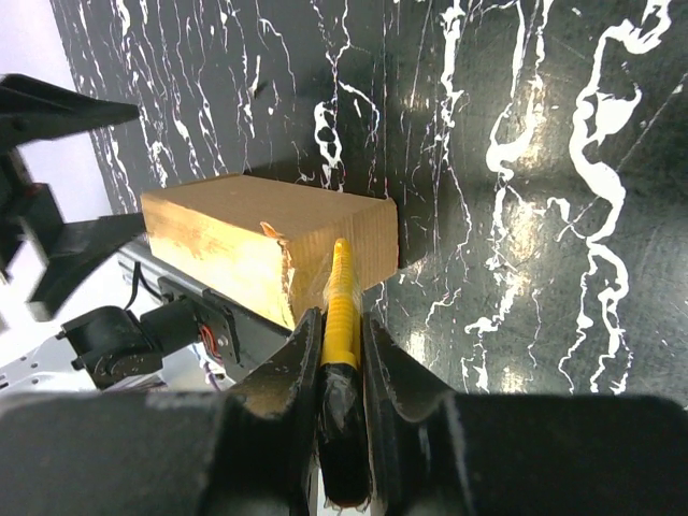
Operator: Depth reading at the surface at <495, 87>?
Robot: 201 mm
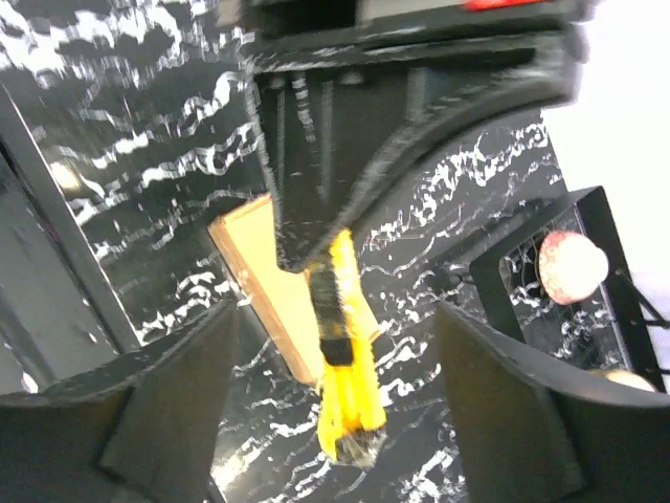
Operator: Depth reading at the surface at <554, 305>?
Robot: 674 mm
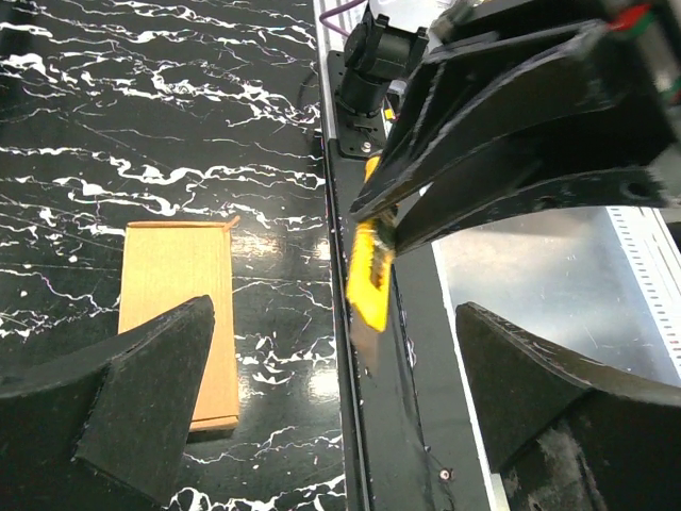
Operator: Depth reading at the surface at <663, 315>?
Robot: 602 mm
